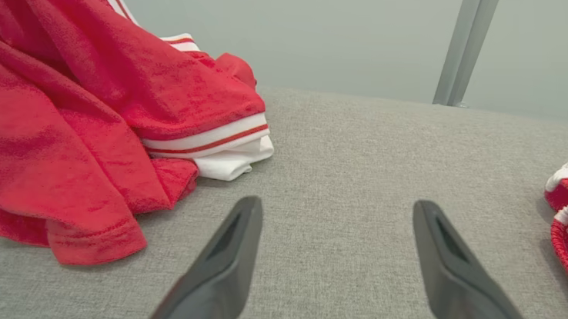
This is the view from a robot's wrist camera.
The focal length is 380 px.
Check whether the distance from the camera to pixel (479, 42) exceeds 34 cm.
yes

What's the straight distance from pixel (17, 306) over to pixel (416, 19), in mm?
~669 mm

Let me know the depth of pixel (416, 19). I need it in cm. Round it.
~65 cm

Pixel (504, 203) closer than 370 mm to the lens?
yes

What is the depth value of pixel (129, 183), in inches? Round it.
~8 in

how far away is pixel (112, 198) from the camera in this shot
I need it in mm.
~203 mm

